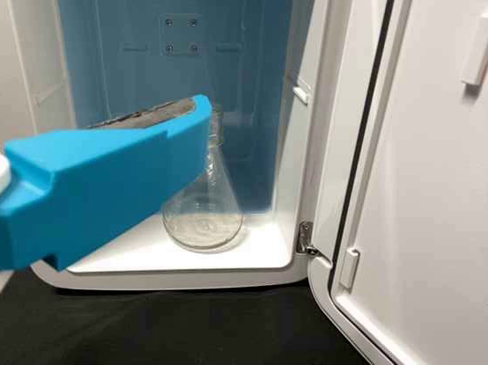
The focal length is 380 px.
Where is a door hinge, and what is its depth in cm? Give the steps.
Location: (306, 246)
Opposite edges: (307, 222), (307, 253)
Span in the image = 253 - 222 = 31 px
True span ≈ 2.7 cm
Distance = focal length × true span / span in the image = 380 × 2.7 / 31 = 33.1 cm
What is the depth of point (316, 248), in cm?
33.3
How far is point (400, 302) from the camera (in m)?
0.268
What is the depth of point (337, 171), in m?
0.292
